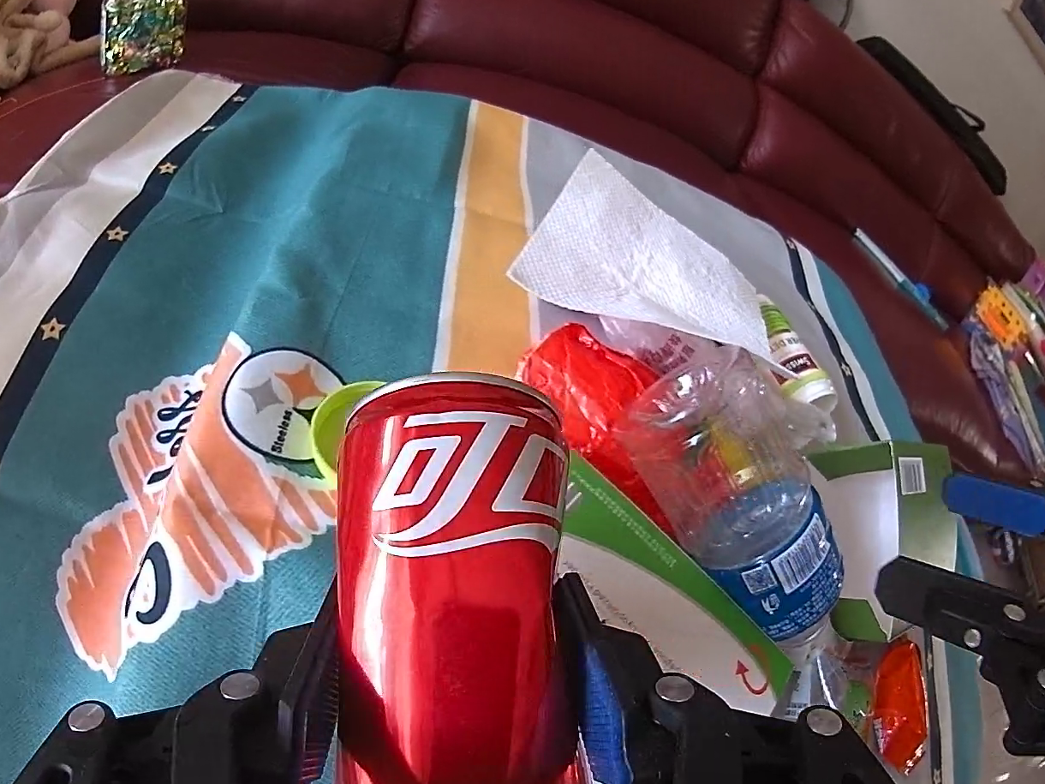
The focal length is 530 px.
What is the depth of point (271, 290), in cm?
26.3
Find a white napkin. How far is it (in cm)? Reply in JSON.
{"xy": [604, 251], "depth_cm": 24.9}
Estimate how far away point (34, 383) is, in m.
0.228
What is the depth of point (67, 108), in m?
0.361
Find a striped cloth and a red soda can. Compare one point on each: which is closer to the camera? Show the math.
Striped cloth: at (71, 494), depth ≈ 21.8 cm
Red soda can: at (456, 757), depth ≈ 8.0 cm
Comparison: 8.0 < 21.8
Answer: red soda can
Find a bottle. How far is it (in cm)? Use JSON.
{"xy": [708, 440], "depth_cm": 19.1}
